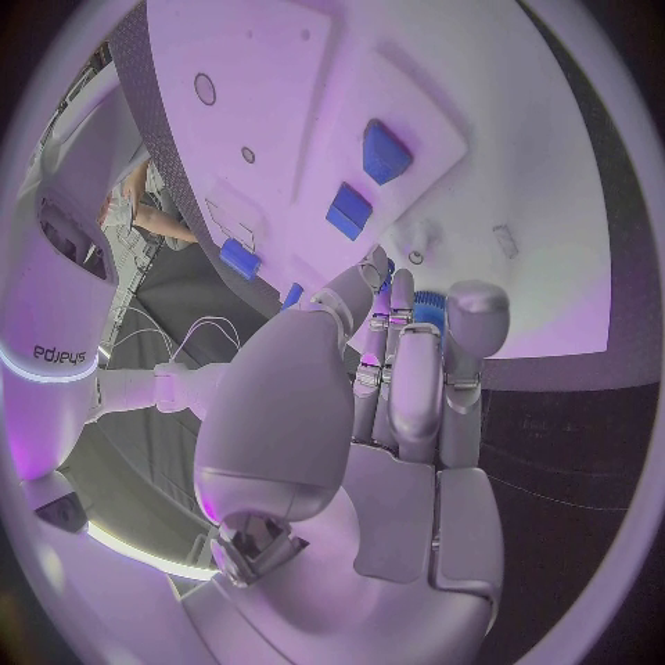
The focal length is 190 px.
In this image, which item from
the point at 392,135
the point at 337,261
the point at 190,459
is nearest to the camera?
the point at 392,135

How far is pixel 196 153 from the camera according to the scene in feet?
0.419

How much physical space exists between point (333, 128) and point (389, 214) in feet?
0.164

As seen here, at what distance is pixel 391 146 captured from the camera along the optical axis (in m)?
0.064

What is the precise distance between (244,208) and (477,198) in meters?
0.198

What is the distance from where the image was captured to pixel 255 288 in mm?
464

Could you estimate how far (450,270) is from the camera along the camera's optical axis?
0.371ft

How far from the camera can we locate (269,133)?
8.7 cm

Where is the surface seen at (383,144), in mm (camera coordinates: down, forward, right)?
(-65, 63, 20)

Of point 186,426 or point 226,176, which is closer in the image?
point 226,176

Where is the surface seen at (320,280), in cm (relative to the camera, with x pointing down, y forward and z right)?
(-5.1, 21.5, -1.7)

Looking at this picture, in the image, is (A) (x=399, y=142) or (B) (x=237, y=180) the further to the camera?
(B) (x=237, y=180)

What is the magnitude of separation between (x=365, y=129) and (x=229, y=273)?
563mm

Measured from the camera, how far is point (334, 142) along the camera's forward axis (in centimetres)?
8.0

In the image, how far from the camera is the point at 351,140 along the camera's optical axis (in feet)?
0.247

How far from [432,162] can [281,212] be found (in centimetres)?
13.4

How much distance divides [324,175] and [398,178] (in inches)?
1.89

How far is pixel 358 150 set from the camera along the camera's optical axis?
7.8 centimetres

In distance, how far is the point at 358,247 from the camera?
0.140 meters

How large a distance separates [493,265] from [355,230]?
0.292 feet

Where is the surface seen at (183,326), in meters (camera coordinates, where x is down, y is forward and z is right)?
(-0.045, 1.042, -1.049)

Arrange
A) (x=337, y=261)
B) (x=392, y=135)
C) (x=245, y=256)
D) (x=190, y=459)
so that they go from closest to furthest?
(x=392, y=135) → (x=337, y=261) → (x=245, y=256) → (x=190, y=459)

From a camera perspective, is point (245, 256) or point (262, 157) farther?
point (245, 256)
